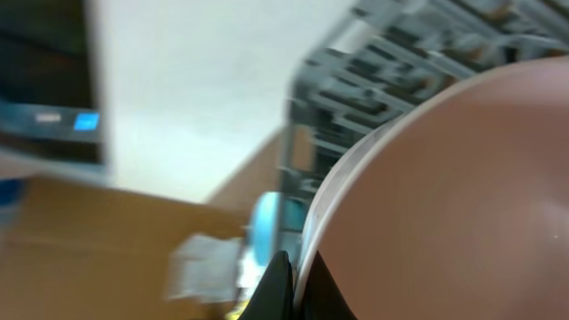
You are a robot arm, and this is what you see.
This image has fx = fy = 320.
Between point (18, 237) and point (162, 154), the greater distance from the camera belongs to point (18, 237).
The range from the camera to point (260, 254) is 52.6 cm.
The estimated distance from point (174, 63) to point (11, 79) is 82.4 cm.
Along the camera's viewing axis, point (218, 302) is 82.3 cm out.
